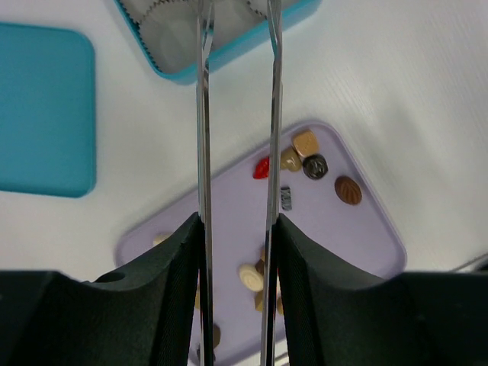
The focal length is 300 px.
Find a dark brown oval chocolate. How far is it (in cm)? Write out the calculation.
Location: (348, 191)
Opposite edges: (336, 179), (359, 202)
Size in the image = √((359 − 336)² + (202 − 179)²) = 33 px
Actual size ≈ 3.7 cm
Depth = focal length × actual size ÷ size in the image = 300 × 3.7 ÷ 33 = 33.6 cm
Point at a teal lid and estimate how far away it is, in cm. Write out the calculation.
Location: (48, 155)
Opposite edges: (48, 27), (48, 194)
Size in the image = 194 − 27 = 167 px
Actual size ≈ 18.7 cm
Depth = focal length × actual size ÷ size in the image = 300 × 18.7 ÷ 167 = 33.6 cm
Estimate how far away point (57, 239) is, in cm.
37.3
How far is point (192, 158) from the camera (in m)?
0.34
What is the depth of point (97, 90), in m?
0.33
